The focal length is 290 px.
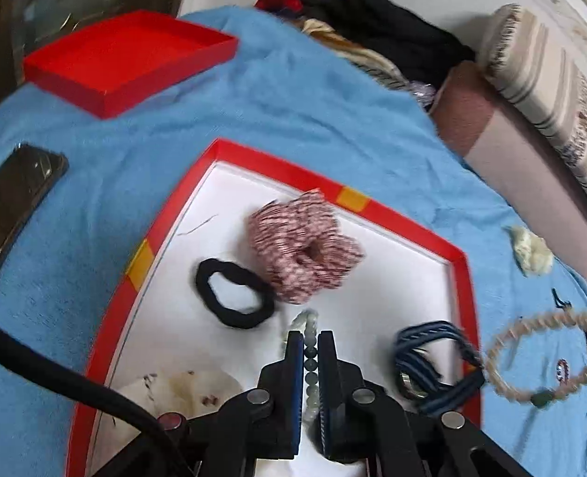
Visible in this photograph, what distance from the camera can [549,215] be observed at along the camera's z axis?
488 millimetres

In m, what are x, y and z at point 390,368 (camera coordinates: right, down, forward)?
(0.070, 0.093, 0.183)

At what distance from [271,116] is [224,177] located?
0.12 m

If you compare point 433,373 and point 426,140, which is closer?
point 433,373

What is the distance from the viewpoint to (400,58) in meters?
0.50

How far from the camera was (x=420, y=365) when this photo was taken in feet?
0.58

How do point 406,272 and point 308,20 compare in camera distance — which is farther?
point 308,20

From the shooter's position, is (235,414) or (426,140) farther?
(426,140)

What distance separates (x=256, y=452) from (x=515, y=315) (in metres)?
0.38

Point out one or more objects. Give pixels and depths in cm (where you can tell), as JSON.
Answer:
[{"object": "red lid", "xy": [127, 61], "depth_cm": 28.8}, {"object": "blue woven strap", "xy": [435, 364]}, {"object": "red-and-white striped scrunchie", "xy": [304, 247], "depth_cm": 18.0}, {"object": "red-rimmed box", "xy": [407, 219], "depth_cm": 24.8}, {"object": "dark phone", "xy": [2, 215]}, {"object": "blue blanket", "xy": [314, 107], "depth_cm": 34.6}]

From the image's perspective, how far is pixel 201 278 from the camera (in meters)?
0.17

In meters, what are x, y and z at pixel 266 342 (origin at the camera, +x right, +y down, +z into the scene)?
(-0.017, 0.063, 0.165)

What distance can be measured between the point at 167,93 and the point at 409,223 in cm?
29.1

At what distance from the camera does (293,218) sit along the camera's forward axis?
0.609ft

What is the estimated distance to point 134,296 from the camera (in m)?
0.14

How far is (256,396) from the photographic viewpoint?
0.249ft

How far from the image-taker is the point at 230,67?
35.0 cm

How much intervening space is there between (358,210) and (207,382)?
186 millimetres
